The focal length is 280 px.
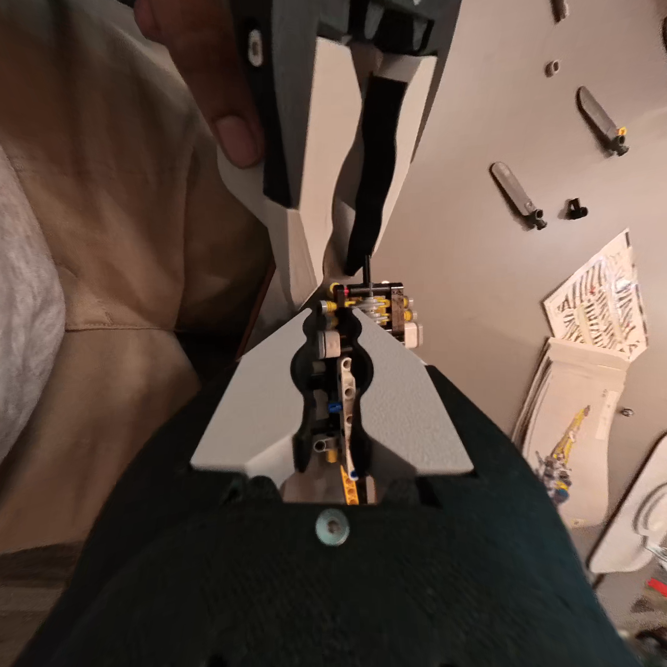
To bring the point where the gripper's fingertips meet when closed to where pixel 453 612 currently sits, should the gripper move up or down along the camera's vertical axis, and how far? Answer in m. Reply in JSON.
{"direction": "down", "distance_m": 0.055}

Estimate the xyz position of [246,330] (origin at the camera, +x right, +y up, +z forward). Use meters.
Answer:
(-0.056, 0.002, 0.181)

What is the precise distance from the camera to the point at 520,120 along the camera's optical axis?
0.618 ft

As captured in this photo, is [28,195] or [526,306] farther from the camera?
[526,306]

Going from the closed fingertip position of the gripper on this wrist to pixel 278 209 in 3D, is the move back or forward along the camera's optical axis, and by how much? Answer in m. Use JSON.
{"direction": "back", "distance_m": 0.059}

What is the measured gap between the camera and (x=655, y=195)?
24.5 cm

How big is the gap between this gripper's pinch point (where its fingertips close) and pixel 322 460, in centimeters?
12.5

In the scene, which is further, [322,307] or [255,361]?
[322,307]

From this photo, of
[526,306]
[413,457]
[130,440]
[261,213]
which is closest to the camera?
[413,457]

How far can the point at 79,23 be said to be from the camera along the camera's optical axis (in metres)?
0.15

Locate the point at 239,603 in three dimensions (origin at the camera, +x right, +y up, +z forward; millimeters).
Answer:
(-14, -40, 41)

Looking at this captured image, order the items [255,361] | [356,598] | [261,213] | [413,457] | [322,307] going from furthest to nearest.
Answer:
[322,307], [261,213], [255,361], [413,457], [356,598]

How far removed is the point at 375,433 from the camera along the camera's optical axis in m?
0.07

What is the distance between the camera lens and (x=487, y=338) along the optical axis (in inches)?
9.03

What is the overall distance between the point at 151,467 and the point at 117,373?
0.16 m

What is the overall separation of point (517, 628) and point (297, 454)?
0.162ft

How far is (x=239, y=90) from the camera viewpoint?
0.281 feet

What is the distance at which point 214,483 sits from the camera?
60mm

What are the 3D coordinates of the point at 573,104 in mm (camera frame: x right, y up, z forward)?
(169, 161, 197)

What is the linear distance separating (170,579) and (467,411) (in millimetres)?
73

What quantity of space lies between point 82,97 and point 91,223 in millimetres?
66

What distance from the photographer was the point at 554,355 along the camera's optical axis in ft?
0.84

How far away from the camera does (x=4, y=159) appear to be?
14.2 centimetres

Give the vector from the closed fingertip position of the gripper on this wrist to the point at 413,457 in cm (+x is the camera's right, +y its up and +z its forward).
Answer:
(1.9, -4.3, -8.7)

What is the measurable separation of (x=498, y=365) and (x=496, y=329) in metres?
0.03

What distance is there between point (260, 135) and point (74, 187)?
14.1 centimetres
